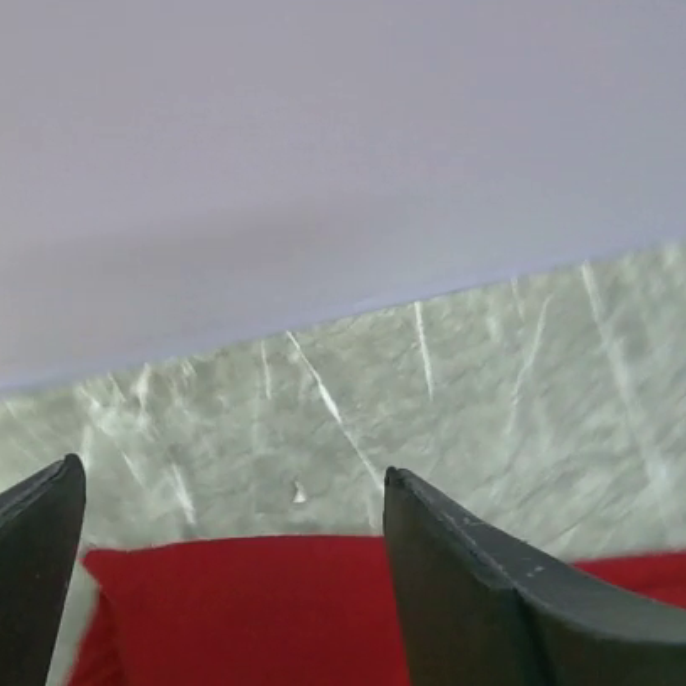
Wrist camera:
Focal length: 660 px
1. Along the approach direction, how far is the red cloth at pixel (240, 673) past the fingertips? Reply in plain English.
Still 1.2 centimetres.
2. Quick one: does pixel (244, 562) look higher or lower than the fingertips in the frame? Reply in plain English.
In the frame, pixel (244, 562) appears lower than the fingertips.
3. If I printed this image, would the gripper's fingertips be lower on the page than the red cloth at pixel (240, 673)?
No.
